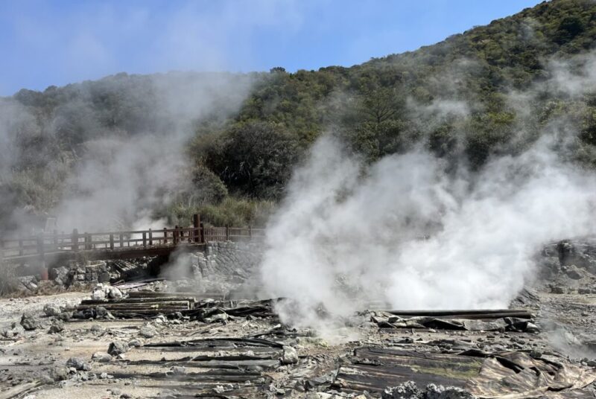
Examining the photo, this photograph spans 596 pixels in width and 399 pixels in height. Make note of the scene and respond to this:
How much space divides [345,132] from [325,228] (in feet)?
42.2

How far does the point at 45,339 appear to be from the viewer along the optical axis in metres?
10.2

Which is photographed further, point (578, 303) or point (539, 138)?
point (539, 138)

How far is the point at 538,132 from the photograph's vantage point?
870 inches

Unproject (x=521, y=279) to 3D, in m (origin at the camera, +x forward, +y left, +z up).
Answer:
(13.98, -6.17, -2.22)

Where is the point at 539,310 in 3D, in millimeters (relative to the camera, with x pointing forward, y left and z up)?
(11359, -5433, -2503)

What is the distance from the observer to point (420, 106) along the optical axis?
36.3m

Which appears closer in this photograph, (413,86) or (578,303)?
(578,303)

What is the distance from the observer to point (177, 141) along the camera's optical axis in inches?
1022

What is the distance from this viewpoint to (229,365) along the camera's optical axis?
7.70 m

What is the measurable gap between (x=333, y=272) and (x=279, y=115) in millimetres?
22199

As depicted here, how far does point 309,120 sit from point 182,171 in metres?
11.2

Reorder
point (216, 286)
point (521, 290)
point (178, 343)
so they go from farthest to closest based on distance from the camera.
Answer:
1. point (216, 286)
2. point (521, 290)
3. point (178, 343)

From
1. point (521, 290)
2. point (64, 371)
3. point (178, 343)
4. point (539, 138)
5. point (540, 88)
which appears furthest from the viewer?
point (540, 88)

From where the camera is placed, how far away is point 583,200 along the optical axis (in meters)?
16.4

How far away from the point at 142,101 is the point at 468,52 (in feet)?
133

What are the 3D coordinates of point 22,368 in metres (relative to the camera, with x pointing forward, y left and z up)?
(8.22, 4.48, -2.74)

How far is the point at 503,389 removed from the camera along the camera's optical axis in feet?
19.4

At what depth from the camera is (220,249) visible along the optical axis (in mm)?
21172

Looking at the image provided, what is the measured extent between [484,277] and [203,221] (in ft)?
56.1

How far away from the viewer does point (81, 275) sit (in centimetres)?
1778

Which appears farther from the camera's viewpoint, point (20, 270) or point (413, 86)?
point (413, 86)

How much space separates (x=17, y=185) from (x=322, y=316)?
65.9 ft
